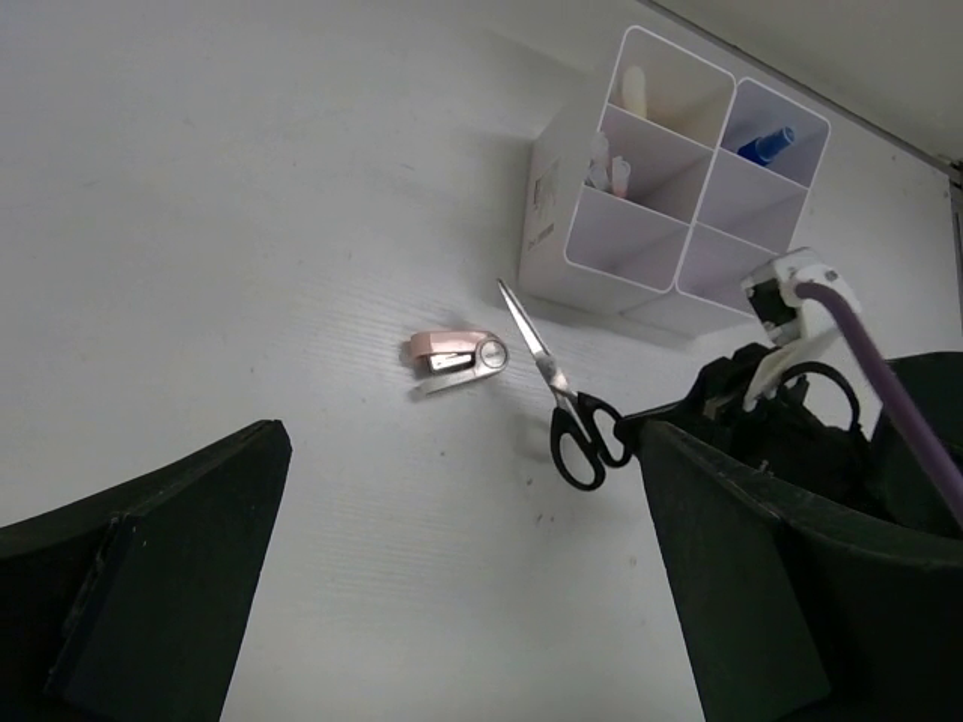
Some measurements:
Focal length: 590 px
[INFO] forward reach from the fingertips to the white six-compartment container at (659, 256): 26.7 centimeters
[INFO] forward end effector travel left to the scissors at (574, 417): 14.9 centimeters
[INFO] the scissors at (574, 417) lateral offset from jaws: 6.7 centimeters right
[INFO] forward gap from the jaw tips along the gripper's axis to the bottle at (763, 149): 32.5 centimeters
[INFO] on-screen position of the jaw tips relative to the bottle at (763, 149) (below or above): below
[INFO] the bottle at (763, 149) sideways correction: 21.7 centimeters right
